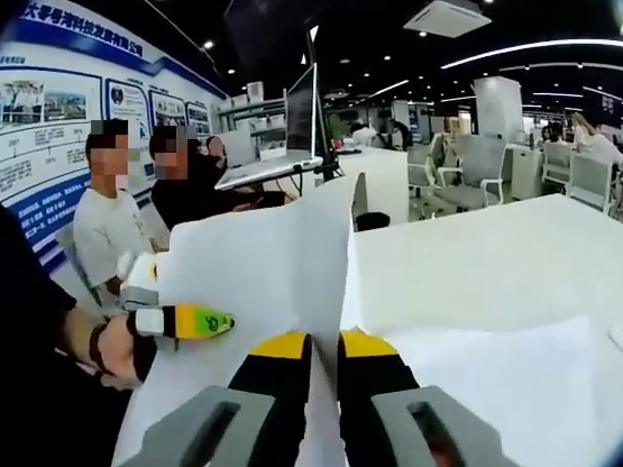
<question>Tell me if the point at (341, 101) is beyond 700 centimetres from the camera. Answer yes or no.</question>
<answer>No.</answer>
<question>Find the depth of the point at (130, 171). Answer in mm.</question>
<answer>1653 millimetres.</answer>
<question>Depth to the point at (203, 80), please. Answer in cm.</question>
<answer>331.6 centimetres.</answer>
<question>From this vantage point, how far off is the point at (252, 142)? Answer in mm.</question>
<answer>4396 millimetres.</answer>
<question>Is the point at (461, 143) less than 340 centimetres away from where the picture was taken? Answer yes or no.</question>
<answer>Yes.</answer>
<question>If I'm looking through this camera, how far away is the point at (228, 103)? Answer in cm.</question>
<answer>413.5 centimetres.</answer>
